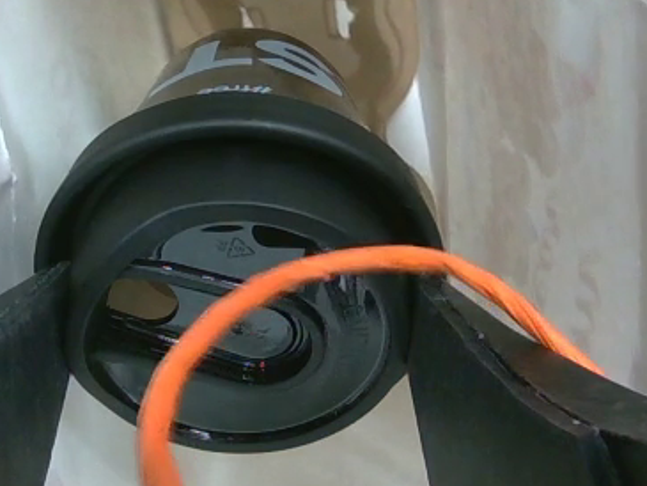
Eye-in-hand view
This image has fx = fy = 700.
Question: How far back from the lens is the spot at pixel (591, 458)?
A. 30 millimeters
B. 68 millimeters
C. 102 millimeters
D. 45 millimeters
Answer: B

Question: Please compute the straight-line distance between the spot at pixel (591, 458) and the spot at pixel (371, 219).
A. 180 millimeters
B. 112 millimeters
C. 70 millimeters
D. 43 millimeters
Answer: C

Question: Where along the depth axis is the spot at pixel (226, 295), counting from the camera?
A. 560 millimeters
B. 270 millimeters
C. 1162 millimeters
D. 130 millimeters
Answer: D

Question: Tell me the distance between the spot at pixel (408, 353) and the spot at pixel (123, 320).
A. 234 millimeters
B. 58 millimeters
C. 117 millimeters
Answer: B

